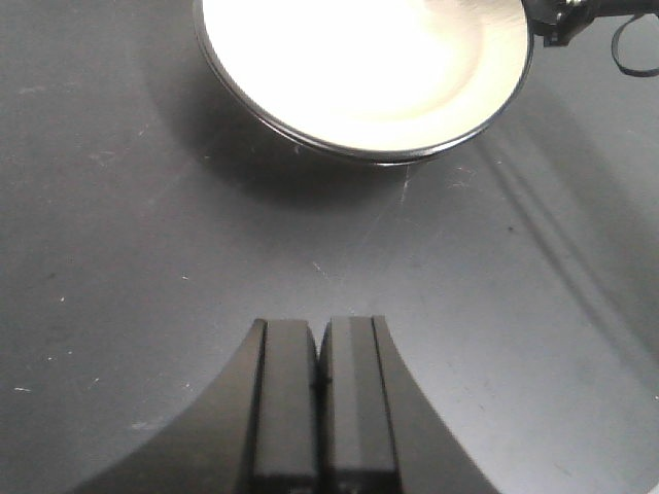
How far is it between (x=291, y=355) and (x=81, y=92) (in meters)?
0.324

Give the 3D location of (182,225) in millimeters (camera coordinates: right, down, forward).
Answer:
(-85, 0, 329)

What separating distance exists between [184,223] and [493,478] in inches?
9.48

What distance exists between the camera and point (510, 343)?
0.349 metres

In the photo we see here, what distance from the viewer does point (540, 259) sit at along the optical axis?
1.282 feet

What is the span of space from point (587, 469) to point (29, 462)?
31.5 centimetres

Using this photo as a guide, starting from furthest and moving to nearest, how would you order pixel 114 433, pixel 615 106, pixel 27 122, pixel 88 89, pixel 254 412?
pixel 615 106 → pixel 88 89 → pixel 27 122 → pixel 114 433 → pixel 254 412

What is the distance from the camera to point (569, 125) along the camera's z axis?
47.4 centimetres

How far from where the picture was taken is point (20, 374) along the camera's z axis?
26.4cm

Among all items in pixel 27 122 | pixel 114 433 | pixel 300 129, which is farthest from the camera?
pixel 27 122

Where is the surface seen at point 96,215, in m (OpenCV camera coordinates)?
(-0.134, -0.006, 0.316)

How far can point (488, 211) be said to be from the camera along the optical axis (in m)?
0.401

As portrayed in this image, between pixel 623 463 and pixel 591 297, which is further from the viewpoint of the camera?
pixel 591 297

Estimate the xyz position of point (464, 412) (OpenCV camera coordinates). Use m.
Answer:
(0.092, 0.115, 0.318)

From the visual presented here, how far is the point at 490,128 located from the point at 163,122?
0.899ft

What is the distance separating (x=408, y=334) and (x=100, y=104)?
262mm

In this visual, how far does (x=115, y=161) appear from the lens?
13.33 inches

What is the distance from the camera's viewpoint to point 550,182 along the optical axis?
1.423ft

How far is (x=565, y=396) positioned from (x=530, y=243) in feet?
0.373

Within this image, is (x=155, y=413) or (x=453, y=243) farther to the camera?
(x=453, y=243)

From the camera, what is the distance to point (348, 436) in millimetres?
78

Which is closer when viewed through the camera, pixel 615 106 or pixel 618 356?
pixel 618 356

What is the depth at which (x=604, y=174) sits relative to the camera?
454 millimetres
